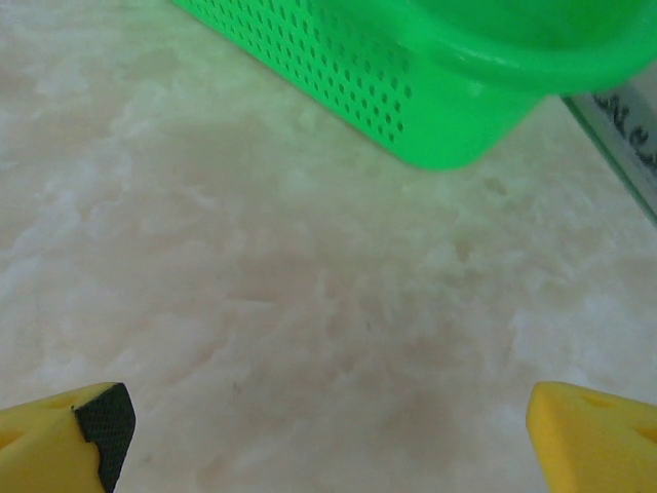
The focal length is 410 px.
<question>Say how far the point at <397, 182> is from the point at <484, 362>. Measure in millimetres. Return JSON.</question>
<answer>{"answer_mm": 100}</answer>
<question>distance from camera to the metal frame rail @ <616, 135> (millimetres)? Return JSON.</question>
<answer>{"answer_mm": 263}</answer>
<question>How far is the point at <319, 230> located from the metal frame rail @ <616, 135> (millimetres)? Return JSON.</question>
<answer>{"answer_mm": 215}</answer>
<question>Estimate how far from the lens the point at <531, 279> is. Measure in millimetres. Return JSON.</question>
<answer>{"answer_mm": 198}</answer>
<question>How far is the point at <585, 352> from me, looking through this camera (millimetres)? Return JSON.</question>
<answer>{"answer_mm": 183}</answer>
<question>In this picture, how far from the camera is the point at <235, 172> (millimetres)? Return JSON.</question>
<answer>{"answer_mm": 211}</answer>
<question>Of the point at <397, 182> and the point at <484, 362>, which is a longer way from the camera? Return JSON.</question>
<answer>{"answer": "point at <397, 182>"}</answer>
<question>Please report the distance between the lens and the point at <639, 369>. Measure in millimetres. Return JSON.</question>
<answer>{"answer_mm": 181}</answer>
